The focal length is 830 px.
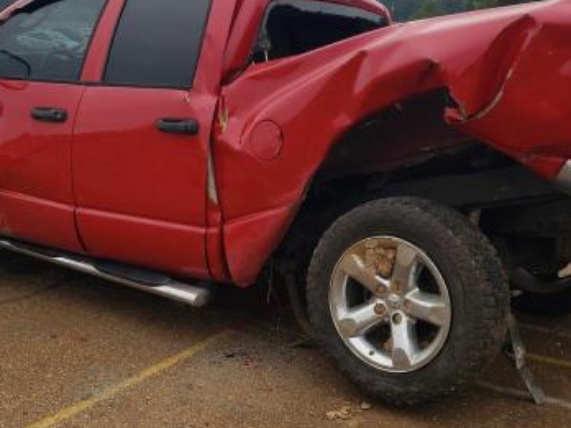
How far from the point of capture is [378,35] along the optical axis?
11.1 feet

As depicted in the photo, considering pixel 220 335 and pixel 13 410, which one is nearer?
pixel 13 410

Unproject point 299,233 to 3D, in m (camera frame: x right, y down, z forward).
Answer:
(0.07, 0.09, 3.96)

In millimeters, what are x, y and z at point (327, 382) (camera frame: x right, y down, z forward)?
(190, 766, 3748)

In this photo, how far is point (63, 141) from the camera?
423cm

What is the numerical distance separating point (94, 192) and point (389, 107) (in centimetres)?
163

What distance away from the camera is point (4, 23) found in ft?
15.4

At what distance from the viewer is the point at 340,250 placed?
350cm

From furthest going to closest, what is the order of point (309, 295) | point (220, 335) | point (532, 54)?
point (220, 335) > point (309, 295) > point (532, 54)

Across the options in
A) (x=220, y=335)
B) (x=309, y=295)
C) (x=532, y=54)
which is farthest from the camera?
(x=220, y=335)

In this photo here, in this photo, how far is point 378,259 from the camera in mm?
3429

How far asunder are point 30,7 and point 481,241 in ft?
9.51

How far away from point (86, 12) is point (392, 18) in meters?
1.93

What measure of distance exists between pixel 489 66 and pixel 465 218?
2.10ft

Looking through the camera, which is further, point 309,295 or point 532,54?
point 309,295

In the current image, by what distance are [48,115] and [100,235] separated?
26.9 inches

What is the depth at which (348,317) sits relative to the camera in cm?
350

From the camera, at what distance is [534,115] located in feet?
9.77

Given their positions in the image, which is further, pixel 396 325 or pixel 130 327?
pixel 130 327

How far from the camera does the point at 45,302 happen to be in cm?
476

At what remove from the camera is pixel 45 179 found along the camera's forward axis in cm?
436

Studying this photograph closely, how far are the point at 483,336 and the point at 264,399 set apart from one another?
3.26 ft

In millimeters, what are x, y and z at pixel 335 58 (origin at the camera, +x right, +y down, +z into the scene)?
(208, -648, 3431)
